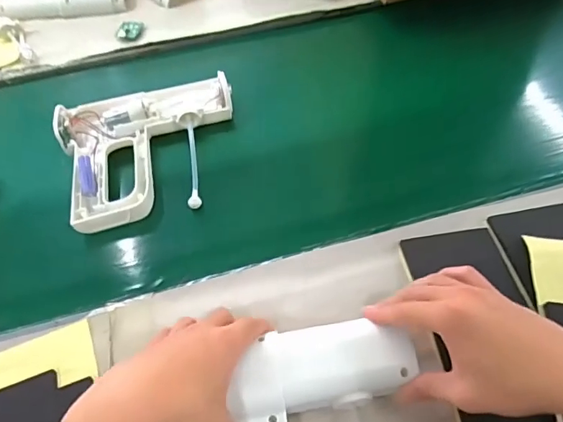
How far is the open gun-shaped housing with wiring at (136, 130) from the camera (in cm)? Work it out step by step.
Endpoints: (54, 136), (231, 98)
Real size ≈ 21.5 cm
Size in pixels = sqrt((231 - 54)^2 + (136 - 98)^2) = 181 px
Focal length ≈ 480 px
Depth = focal length * real size / size in pixels = 480 * 21.5 / 181 = 57.0 cm
